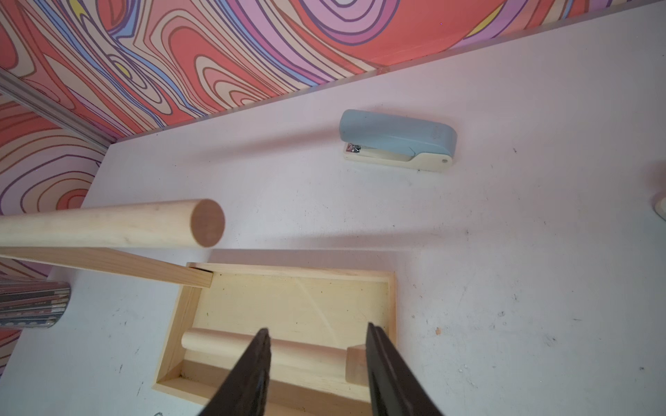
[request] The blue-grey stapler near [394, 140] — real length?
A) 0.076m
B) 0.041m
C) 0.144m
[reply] C
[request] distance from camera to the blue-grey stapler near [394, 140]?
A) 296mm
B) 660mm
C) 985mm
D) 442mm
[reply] A
